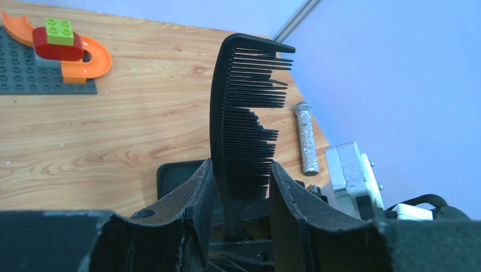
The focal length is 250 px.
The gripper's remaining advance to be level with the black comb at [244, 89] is 0.9 cm.
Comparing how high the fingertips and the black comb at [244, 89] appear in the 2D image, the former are lower.
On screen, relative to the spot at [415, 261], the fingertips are higher.
